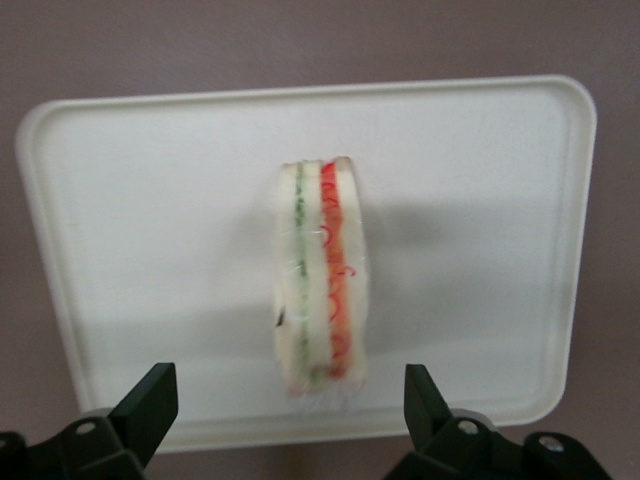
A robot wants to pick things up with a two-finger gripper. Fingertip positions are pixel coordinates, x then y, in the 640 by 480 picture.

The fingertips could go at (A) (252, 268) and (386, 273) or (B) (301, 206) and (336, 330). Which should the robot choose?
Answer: A

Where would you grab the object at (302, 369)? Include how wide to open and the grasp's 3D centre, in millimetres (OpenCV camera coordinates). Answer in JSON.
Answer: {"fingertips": [[255, 273], [384, 272]], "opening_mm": 73, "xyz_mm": [-1, 15, 218]}

